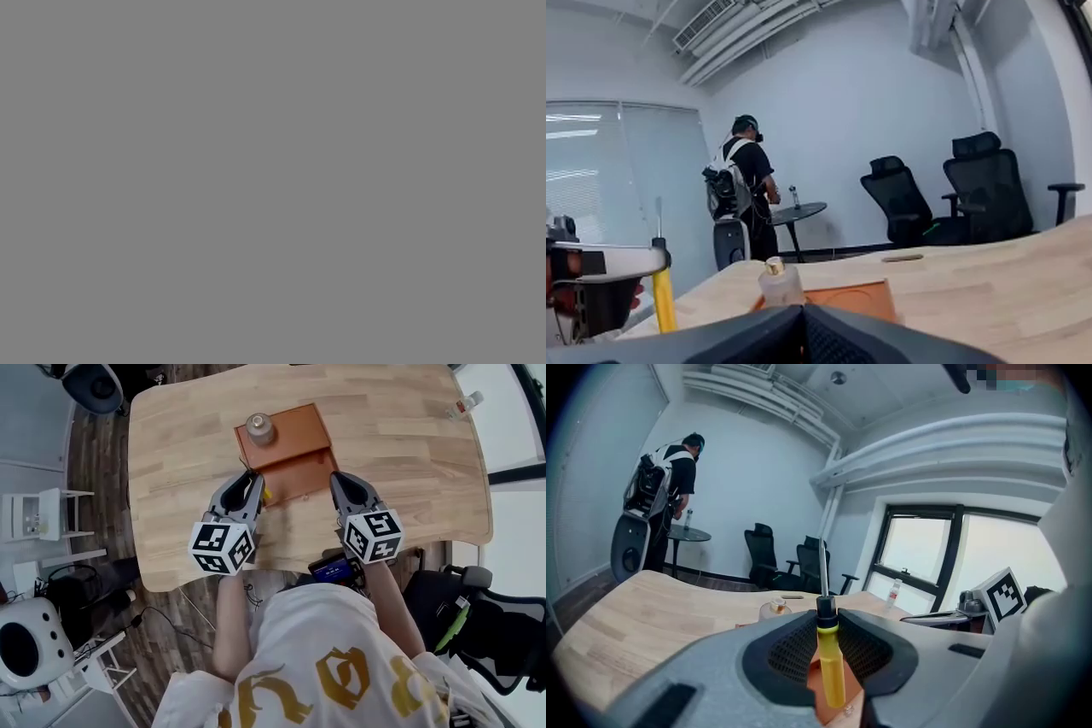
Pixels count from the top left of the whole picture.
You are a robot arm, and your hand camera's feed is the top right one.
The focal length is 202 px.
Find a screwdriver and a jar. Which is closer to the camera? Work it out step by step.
Screwdriver: at (662, 298), depth ≈ 15.7 cm
Jar: at (778, 282), depth ≈ 30.1 cm
Compare the depths: 15.7 < 30.1
Closer to the camera: screwdriver
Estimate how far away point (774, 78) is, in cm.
217.6
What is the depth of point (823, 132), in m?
2.091
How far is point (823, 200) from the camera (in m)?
2.259
